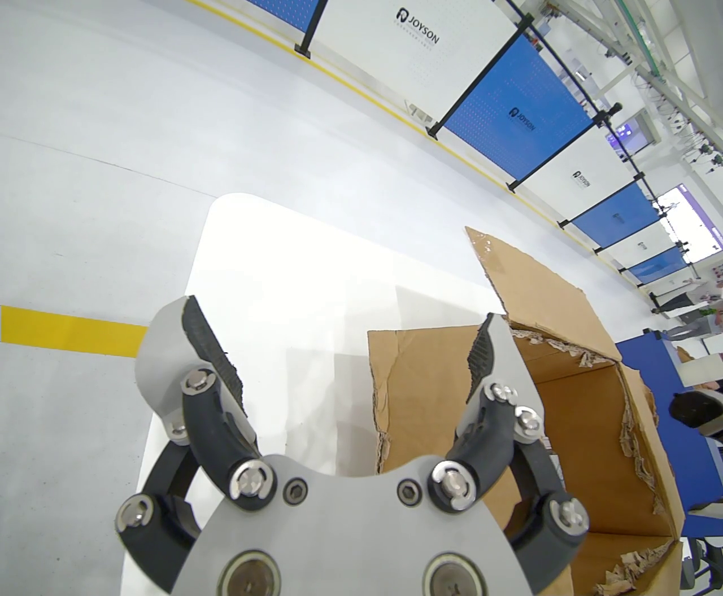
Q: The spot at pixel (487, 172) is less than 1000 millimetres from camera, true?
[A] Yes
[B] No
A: B
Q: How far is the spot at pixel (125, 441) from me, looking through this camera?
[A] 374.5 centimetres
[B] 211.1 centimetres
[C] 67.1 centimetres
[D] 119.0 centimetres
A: C
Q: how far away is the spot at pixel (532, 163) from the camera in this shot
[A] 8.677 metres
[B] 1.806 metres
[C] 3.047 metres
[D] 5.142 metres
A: C
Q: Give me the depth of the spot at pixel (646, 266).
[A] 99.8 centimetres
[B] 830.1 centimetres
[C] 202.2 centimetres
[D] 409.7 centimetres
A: D
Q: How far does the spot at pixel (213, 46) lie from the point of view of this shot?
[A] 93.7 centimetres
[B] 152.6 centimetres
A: B
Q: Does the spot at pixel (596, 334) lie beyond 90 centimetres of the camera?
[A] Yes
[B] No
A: B
